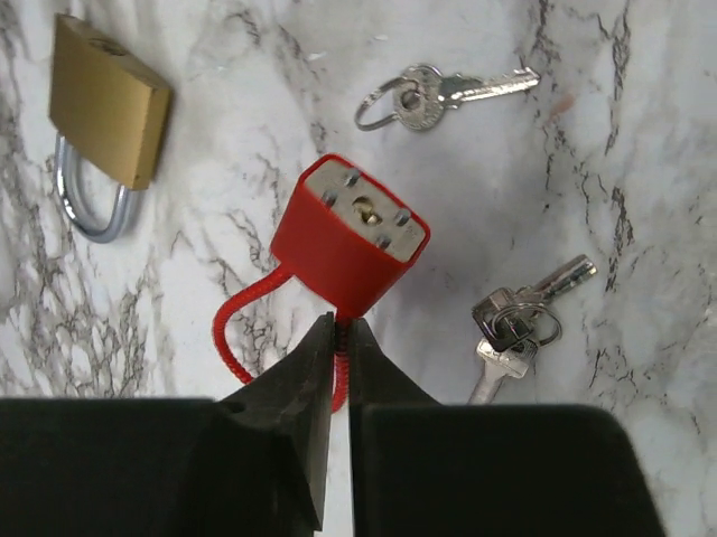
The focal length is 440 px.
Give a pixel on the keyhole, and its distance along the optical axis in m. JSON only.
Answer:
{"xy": [365, 212], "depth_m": 0.104}

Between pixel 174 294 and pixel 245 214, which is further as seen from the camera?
pixel 174 294

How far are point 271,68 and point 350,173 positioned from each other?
0.280 feet

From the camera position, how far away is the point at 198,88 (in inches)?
7.20

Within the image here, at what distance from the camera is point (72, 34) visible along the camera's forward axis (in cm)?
18.7

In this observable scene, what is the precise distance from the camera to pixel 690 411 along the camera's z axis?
0.129 metres

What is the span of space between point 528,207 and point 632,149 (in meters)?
0.031

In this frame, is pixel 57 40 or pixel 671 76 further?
pixel 57 40

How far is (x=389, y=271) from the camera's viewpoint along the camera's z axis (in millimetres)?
106

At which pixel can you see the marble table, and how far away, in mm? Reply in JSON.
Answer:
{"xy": [627, 158], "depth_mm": 119}

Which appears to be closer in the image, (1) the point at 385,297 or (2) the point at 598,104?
(2) the point at 598,104

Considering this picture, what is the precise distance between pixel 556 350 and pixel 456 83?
0.091 metres

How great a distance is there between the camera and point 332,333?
128 mm

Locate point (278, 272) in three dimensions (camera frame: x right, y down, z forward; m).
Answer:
(-0.024, 0.000, 0.127)

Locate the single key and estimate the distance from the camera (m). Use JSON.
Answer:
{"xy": [448, 92], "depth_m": 0.136}

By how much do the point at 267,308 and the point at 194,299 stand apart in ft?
0.156

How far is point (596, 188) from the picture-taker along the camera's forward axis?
124 mm

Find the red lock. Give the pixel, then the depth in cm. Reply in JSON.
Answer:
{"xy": [350, 241], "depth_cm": 10.2}

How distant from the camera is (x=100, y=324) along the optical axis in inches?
10.74

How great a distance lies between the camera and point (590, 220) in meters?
0.127

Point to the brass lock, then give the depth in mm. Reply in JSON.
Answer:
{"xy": [110, 106], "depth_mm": 188}

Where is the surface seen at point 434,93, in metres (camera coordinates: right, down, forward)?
(0.023, -0.057, 0.138)
